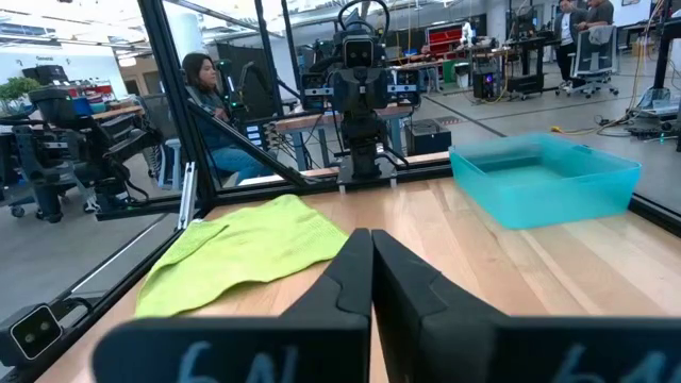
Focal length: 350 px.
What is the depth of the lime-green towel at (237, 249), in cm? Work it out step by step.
True span ≈ 29.4 cm
Opposite edges: (145, 283), (325, 218)
Span in the image = √((325 - 145)² + (283 - 218)²) = 191 px
Distance from the camera = focal length × true span / span in the image = 350 × 29.4 / 191 = 53.9 cm
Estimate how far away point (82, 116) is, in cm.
70.9
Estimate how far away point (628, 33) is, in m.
4.597
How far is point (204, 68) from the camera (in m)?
2.371
